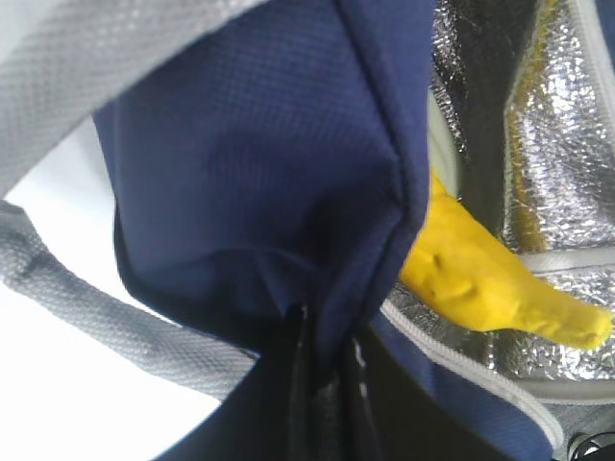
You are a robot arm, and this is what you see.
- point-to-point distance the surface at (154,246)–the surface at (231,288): 0.025 metres
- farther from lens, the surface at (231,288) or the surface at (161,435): the surface at (161,435)
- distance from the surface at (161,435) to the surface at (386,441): 0.255 metres
